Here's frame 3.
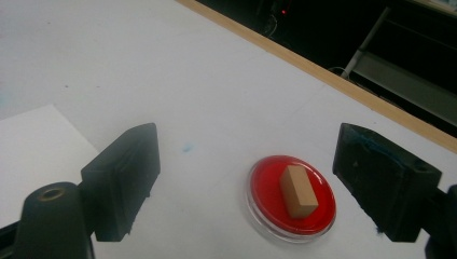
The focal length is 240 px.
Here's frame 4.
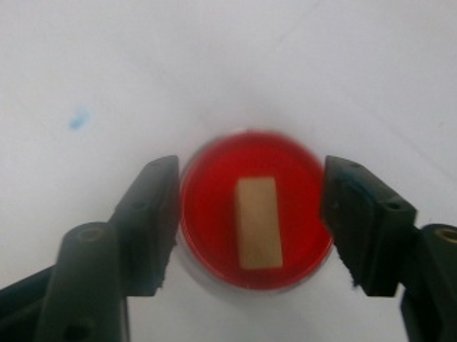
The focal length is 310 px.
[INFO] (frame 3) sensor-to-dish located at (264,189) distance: 7.8 inches
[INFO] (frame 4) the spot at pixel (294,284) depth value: 6.1 inches
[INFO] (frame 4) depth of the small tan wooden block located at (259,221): 4.8 inches
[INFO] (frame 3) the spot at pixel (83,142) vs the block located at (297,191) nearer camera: The block located at (297,191)
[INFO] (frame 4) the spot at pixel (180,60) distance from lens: 7.0 inches
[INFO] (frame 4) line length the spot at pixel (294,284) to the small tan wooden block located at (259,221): 2.1 inches
